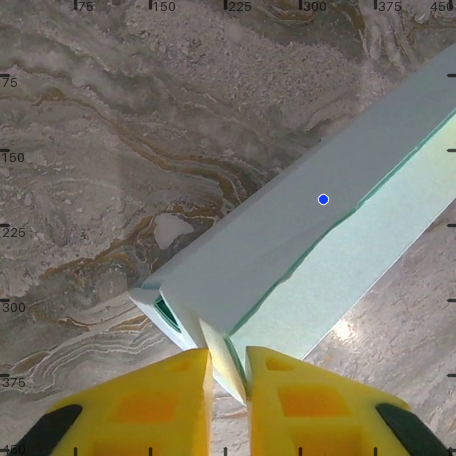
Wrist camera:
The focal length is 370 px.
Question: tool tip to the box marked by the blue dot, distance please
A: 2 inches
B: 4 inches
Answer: A

